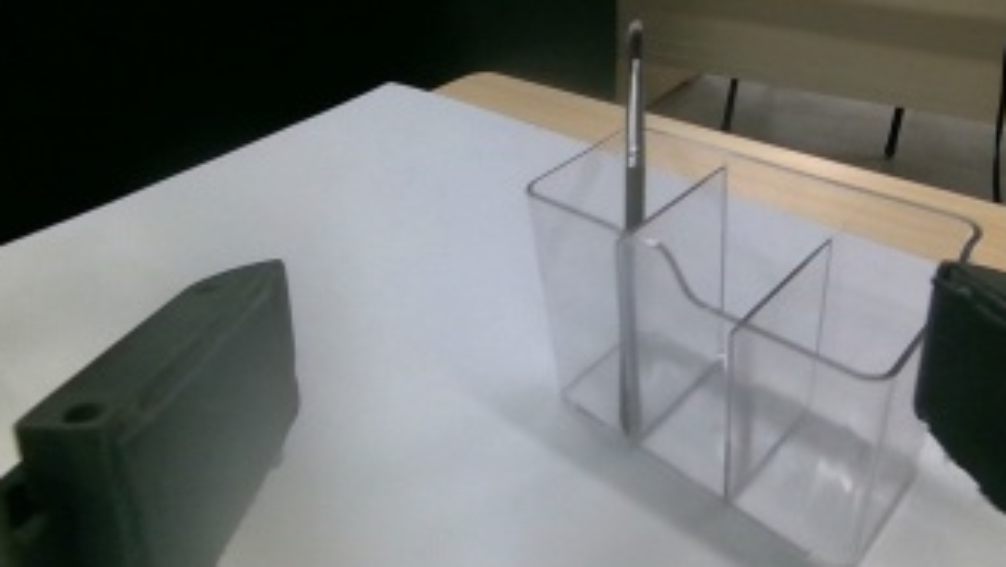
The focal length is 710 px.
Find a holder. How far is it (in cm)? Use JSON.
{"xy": [758, 424], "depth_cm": 21.2}
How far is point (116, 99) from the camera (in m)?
0.779
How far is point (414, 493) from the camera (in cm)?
26.8
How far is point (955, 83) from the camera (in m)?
1.307
